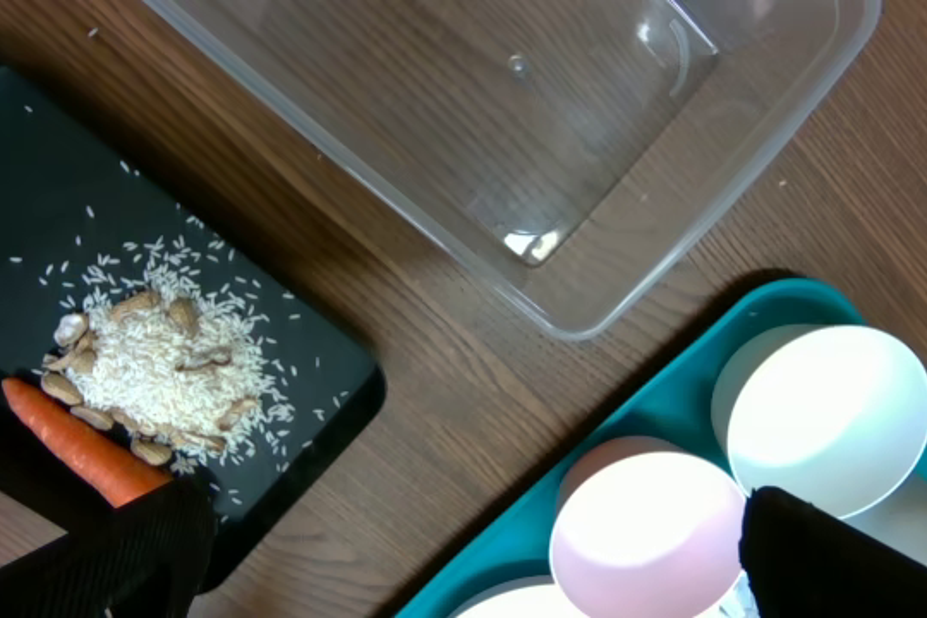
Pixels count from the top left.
L/R offset to the carrot from the tips? Answer in centimeters. Roughly is fine.
Answer: 21 cm left
L/R offset to the cup at [823, 405] from the tips? Answer in centimeters. Roughly is fine.
Answer: 21 cm right
L/R offset to the black tray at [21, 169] from the tips? Answer in centimeters. Roughly is fine.
Answer: 24 cm left
